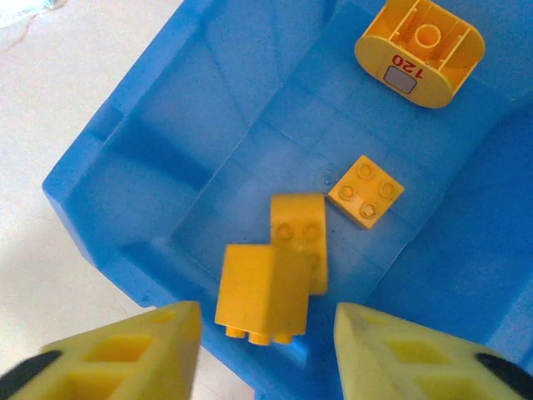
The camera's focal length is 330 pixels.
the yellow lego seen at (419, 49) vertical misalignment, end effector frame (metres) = 0.066 up
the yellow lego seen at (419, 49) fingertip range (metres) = 0.159
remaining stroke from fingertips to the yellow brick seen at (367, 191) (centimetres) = 10.1
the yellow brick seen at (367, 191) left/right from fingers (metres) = 0.056 right
